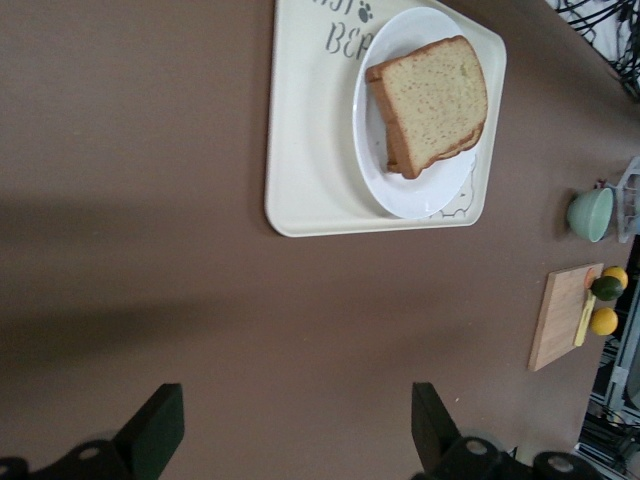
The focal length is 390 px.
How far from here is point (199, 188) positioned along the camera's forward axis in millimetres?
325

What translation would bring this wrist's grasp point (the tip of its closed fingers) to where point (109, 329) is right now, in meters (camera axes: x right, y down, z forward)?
(-0.159, 0.005, 0.140)

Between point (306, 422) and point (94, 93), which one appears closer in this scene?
point (94, 93)

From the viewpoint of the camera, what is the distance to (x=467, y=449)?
0.10 meters

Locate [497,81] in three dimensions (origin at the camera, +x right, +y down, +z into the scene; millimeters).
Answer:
(255, -239, 562)

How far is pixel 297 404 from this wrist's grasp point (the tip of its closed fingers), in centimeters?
31.2

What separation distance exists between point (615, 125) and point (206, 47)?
1.02 metres

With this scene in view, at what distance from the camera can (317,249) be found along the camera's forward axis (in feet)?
1.38

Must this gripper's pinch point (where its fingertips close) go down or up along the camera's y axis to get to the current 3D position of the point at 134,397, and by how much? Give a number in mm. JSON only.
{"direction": "down", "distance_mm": 69}

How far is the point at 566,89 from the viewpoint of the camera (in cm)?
72.0

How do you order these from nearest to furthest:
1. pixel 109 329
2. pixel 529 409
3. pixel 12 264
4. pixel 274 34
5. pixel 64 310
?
1. pixel 12 264
2. pixel 64 310
3. pixel 109 329
4. pixel 274 34
5. pixel 529 409

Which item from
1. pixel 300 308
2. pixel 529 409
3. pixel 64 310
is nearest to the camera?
pixel 64 310

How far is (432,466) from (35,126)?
0.29m

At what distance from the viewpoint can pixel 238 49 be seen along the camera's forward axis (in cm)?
32.0

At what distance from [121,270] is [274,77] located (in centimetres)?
20.8

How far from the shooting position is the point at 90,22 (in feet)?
0.83

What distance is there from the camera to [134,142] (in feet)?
0.94

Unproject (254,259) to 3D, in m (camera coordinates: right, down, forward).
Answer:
(-0.066, 0.014, 0.374)

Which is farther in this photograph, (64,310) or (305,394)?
(305,394)

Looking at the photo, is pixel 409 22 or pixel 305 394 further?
pixel 305 394

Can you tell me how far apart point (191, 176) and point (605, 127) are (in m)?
0.98

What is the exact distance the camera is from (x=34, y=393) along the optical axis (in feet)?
0.92

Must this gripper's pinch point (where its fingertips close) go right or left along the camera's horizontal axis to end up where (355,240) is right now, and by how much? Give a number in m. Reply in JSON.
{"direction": "right", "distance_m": 0.048}

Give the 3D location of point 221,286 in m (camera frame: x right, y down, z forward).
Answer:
(-0.094, 0.039, 0.358)

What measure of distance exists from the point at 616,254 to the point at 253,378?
4.063 ft

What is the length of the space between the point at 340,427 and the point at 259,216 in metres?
0.31

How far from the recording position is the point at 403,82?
0.39 m
